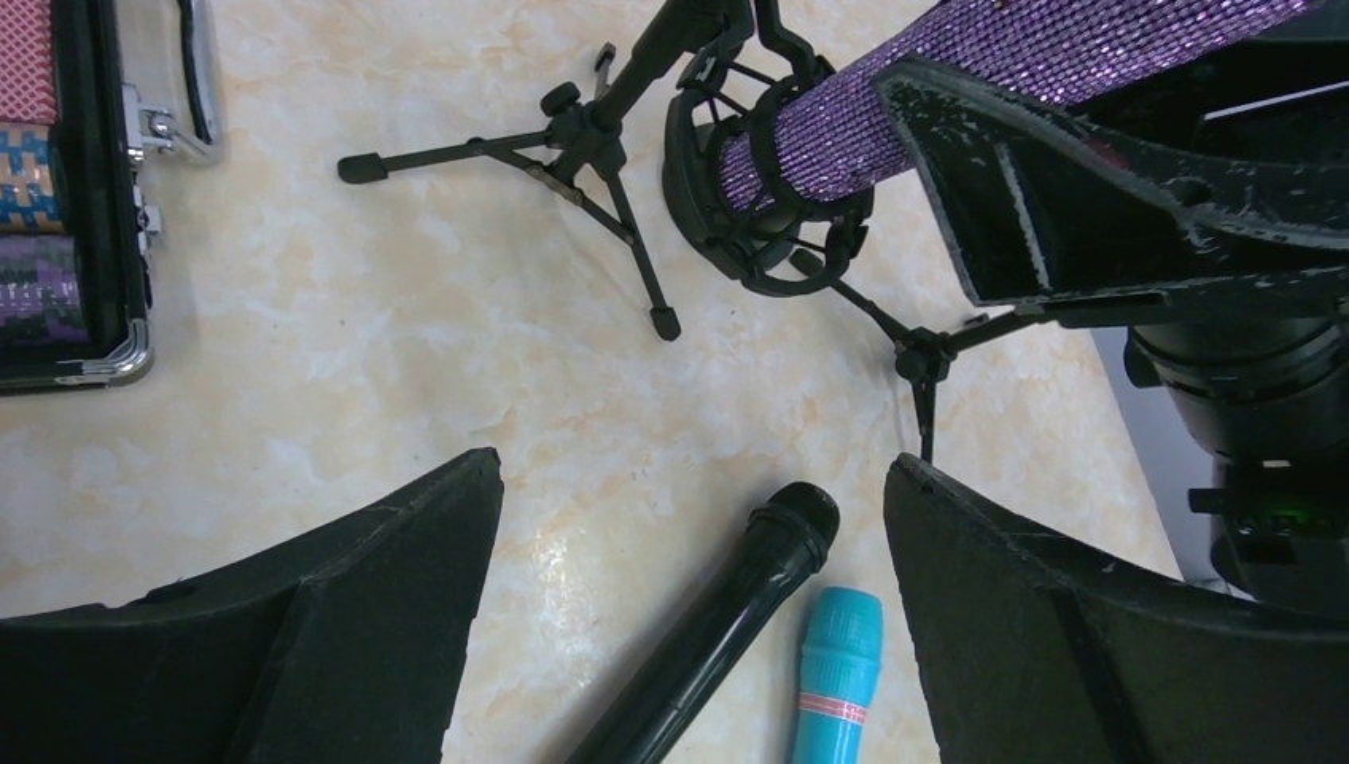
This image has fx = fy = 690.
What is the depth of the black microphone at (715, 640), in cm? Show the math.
Physical size ≈ 3.5 cm
Edge pixels: (683, 616), (739, 658)
Size in the image = √((739 − 683)² + (658 − 616)²) = 70 px
Depth = focal length × physical size ÷ size in the image = 690 × 3.5 ÷ 70 = 34.5 cm
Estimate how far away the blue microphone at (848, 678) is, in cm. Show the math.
Physical size ≈ 4.2 cm
Edge pixels: (801, 674), (877, 681)
Size in the image = √((877 − 801)² + (681 − 674)²) = 76 px
Depth = focal length × physical size ÷ size in the image = 690 × 4.2 ÷ 76 = 38.1 cm
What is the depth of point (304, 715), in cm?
7.5
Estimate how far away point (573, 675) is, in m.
0.337
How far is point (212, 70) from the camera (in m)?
0.322
